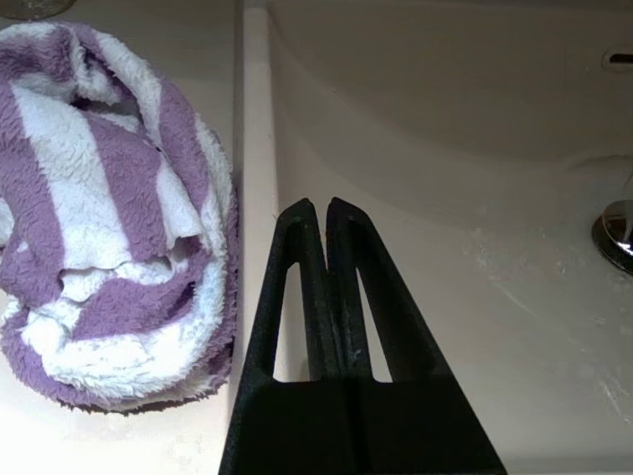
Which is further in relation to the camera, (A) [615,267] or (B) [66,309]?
(A) [615,267]

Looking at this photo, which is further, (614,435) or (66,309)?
(614,435)

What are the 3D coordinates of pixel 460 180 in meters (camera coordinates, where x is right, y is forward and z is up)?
(0.103, 0.406, 0.041)

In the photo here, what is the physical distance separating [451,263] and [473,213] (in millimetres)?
55

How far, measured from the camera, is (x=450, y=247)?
1.170 feet

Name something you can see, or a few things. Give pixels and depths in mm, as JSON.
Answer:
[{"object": "sink basin", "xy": [489, 142], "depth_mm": 428}, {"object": "purple-and-white striped towel", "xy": [95, 219], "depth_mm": 215}]

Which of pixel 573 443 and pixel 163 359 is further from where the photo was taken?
pixel 573 443

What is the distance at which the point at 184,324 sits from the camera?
203mm

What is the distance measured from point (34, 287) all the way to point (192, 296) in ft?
0.208

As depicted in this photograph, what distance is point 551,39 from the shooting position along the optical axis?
15.56 inches

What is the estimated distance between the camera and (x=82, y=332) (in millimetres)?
195

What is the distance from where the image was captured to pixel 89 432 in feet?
0.696

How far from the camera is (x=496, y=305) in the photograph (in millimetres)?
329

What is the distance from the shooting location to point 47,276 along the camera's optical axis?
20.9 cm

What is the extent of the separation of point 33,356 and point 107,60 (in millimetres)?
134

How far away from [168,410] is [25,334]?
2.58 inches

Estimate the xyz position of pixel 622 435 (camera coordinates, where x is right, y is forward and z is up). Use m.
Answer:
(0.152, 0.283, -0.099)

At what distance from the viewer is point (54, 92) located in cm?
24.1
